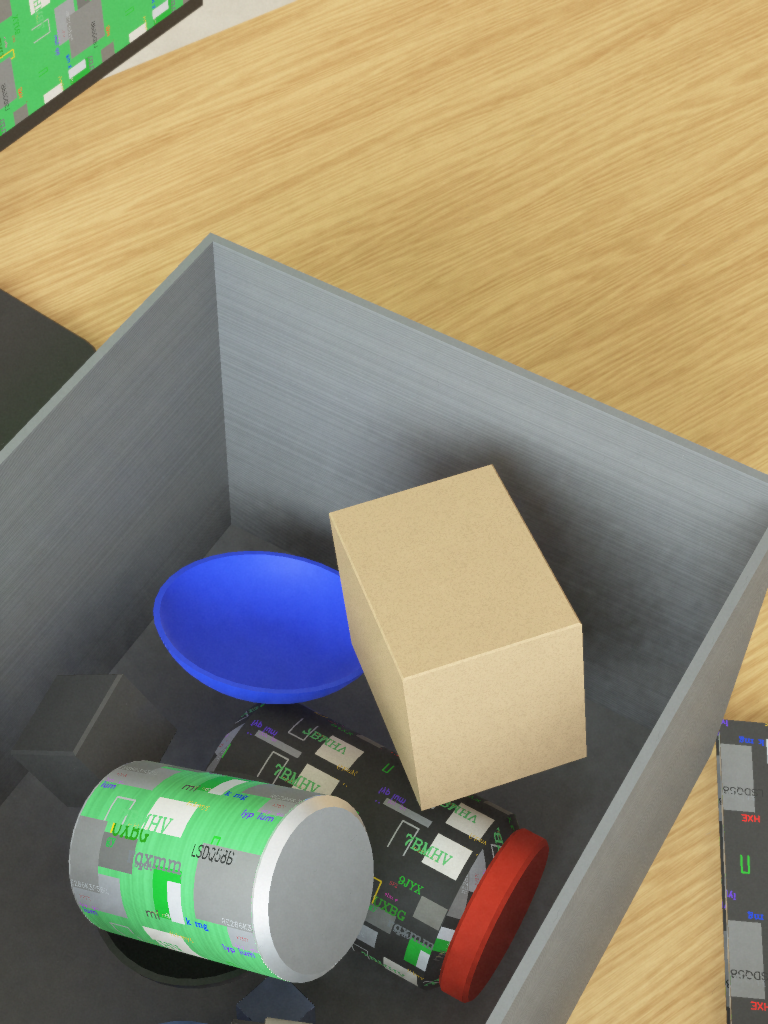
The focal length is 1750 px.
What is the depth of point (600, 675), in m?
0.908
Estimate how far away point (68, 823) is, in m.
0.876
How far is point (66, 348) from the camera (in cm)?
106.8
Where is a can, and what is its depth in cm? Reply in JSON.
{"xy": [223, 868], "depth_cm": 67.6}
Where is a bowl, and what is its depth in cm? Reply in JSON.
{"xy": [259, 626], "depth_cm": 87.1}
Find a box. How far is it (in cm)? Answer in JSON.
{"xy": [462, 635], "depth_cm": 70.9}
